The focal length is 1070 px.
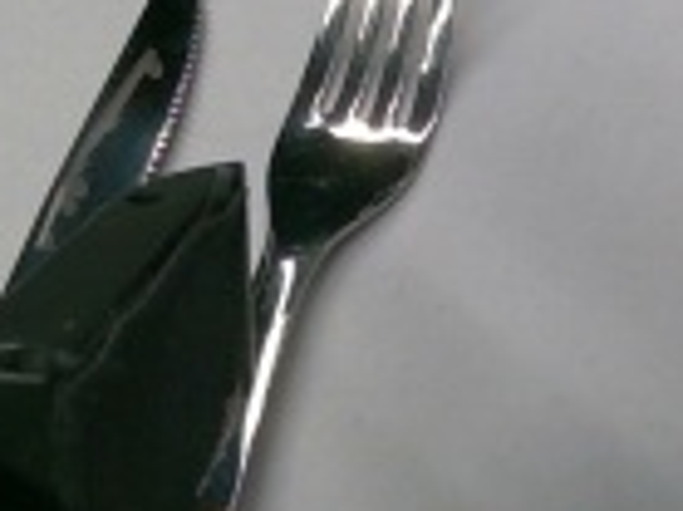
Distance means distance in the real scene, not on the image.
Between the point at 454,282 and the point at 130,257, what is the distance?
0.259ft

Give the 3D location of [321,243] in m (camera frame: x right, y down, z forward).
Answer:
(-0.002, -0.002, 0.160)

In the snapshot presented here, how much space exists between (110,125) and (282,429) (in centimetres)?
6.3

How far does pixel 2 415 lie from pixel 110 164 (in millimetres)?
113

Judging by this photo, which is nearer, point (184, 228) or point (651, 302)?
point (184, 228)

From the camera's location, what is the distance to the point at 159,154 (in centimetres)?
17.7

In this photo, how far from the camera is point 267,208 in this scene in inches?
6.56

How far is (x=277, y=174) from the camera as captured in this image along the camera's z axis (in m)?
0.169

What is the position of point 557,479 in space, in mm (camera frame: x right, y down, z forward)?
(28, 28, 136)

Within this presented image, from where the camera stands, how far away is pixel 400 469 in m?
0.141

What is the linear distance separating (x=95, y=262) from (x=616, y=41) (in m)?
0.117

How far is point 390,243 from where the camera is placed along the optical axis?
0.160m

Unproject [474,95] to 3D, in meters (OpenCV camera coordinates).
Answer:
(0.022, -0.026, 0.172)

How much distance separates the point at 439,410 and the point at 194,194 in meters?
0.064

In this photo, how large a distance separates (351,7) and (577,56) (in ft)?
0.136

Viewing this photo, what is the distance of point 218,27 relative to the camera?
192mm

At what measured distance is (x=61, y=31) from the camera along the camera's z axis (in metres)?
0.198

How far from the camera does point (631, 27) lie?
17.3cm

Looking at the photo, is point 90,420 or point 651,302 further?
point 651,302

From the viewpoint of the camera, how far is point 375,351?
0.496 ft

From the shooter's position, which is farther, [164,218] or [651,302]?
[651,302]
